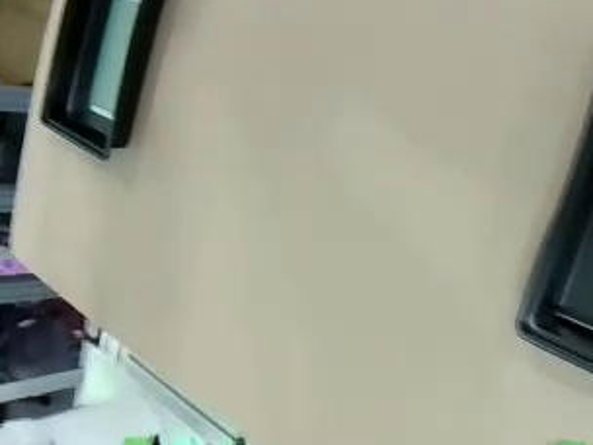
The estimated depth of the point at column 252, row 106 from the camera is 52.6 centimeters.
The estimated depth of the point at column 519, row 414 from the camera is 39.3 centimeters.
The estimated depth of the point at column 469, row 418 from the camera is 41.5 centimeters.
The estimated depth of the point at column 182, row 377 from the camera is 58.5 centimeters.
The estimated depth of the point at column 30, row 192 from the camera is 75.3 centimeters.
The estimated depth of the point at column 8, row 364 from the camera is 231.0 centimeters.
